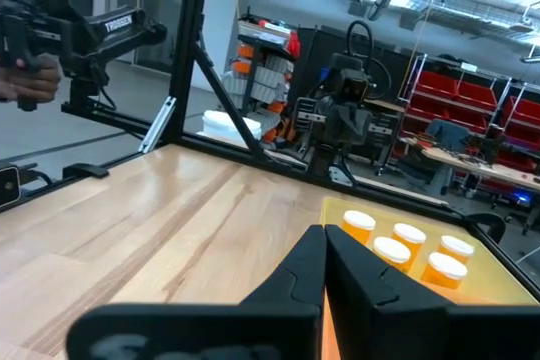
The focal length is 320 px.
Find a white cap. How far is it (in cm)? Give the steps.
Position in the image: (390, 248)
Edge pixels: (374, 241), (409, 257)
Apparent span = √((409 - 374)² + (257 - 241)²) = 38 px
True span ≈ 4.5 cm
Distance = focal length · true span / apparent span = 320 · 4.5 / 38 = 37.9 cm
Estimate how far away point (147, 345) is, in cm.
3.6
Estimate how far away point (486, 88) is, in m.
3.644
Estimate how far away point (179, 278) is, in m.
0.348
